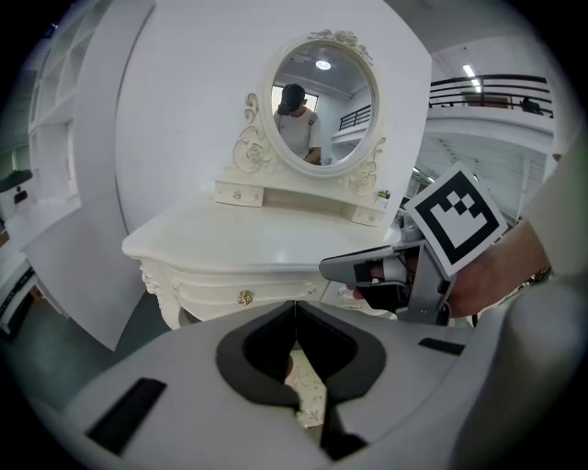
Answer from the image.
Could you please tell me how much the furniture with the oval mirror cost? I'm afraid I can't tell its price from a photo.
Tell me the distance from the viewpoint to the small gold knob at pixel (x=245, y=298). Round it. 28 cm
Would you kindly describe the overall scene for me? A pale, ornate dressing table with an oval mirror stands against a white panel in a bright indoor space, and a person in a dark cap is reflected in the mirror. Dark gripper jaws are in the foreground, and another gripping device with a black-and-white square marker is on the right. White shelving is on the left, and an upper level with a dark railing can be seen in the background.
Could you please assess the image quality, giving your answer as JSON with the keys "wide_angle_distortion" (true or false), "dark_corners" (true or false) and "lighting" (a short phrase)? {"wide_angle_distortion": true, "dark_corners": true, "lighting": "bright indoor lighting"}
